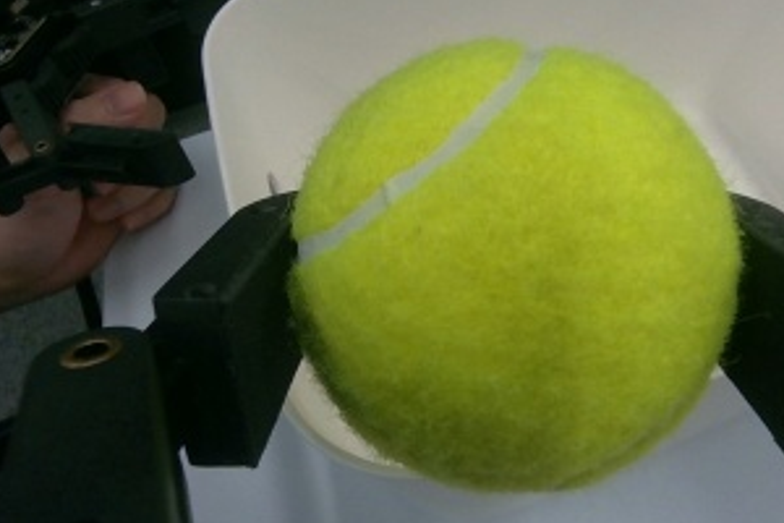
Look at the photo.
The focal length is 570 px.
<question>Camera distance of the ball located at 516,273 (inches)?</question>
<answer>2.7 inches</answer>
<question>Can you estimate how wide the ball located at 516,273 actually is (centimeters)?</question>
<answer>6.1 centimeters</answer>
